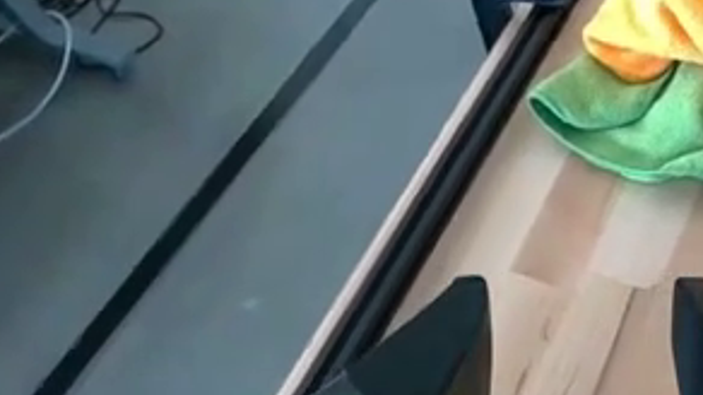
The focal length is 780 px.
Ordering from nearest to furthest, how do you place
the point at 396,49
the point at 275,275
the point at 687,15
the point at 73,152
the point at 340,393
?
the point at 340,393 → the point at 687,15 → the point at 275,275 → the point at 396,49 → the point at 73,152

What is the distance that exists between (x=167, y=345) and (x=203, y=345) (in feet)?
0.277

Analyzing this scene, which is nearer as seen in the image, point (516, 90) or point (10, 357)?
point (516, 90)

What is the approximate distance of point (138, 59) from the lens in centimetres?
235.8

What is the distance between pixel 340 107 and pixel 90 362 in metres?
0.765

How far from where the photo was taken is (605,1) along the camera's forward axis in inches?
20.05

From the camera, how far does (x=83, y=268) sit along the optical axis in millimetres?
1913

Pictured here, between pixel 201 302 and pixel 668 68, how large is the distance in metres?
1.365

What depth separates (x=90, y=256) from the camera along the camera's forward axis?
192.5 cm

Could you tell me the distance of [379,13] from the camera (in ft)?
6.827

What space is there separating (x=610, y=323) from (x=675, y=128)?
0.128 meters

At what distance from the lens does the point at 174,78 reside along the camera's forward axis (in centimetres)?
224.0

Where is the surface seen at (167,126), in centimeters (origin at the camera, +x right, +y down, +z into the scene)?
(-45.4, -18.4, 212.0)

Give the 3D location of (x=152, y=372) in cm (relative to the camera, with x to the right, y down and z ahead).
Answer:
(-37.7, 34.2, 165.3)

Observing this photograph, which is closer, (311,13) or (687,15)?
(687,15)

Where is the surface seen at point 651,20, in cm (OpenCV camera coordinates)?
(18.6, -11.1, 45.9)

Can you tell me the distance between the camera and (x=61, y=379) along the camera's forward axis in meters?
1.738

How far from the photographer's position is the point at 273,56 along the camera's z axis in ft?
7.019

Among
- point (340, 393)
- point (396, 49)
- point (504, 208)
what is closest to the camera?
point (340, 393)

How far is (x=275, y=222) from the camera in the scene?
5.777ft

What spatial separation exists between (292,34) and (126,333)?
0.885 meters

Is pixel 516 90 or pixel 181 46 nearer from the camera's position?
pixel 516 90

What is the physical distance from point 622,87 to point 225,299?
4.284 ft
